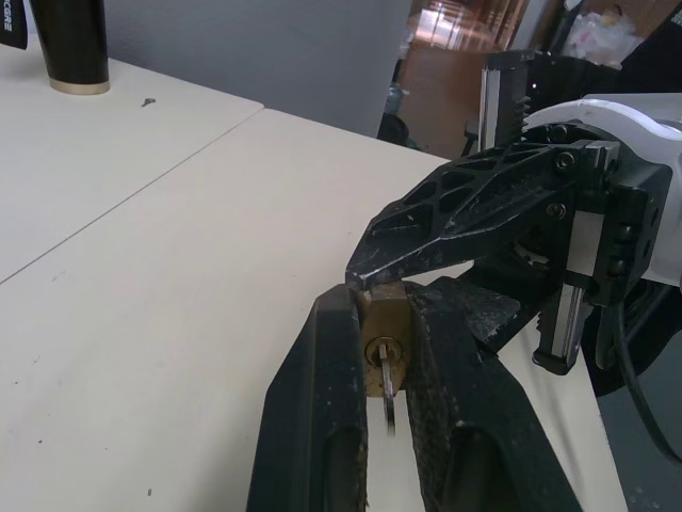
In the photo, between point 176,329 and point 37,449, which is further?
point 176,329

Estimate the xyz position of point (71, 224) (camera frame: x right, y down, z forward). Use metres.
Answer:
(-0.198, -0.024, 0.306)

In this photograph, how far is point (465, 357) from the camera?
6.9 cm

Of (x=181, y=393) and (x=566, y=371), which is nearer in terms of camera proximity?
(x=566, y=371)

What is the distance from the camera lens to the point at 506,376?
0.067m

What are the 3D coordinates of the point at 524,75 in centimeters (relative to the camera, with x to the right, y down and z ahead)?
(5.4, -5.4, 12.3)

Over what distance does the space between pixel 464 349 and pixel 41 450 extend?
0.661 feet

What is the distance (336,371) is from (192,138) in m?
0.452

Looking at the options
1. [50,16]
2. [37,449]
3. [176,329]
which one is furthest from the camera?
[50,16]

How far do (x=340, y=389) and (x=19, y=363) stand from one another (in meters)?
0.223

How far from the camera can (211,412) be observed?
214 mm

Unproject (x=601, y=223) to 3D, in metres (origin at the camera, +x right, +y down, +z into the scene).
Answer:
(0.071, -0.009, 0.114)

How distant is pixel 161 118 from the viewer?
0.485m

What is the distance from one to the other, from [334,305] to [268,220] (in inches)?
11.22

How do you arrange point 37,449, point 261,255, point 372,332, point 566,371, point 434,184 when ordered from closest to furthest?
point 372,332, point 434,184, point 566,371, point 37,449, point 261,255

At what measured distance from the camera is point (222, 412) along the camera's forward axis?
0.216 m

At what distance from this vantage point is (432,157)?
21.31 inches

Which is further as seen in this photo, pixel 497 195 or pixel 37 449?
pixel 37 449

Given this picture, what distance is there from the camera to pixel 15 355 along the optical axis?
215 mm

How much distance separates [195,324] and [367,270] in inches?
7.69

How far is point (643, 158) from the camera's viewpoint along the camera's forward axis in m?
0.122

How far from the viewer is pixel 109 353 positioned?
228 mm

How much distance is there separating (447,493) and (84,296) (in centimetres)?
25.8
